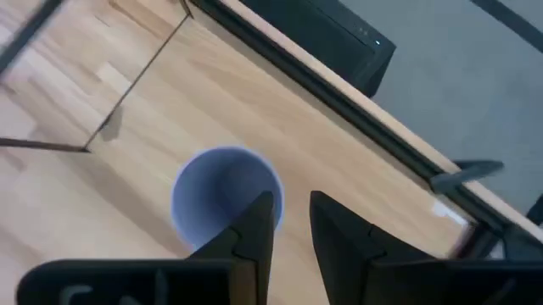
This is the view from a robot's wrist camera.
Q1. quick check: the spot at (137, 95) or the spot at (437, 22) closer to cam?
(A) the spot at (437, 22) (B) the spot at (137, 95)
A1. (B)

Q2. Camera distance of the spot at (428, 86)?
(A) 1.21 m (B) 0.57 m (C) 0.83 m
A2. (A)

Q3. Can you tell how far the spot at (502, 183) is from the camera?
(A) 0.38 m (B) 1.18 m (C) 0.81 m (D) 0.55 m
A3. (B)

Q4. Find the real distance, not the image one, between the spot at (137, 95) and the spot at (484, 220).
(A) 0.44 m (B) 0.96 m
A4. (A)

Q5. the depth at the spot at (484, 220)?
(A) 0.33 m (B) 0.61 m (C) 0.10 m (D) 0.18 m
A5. (A)

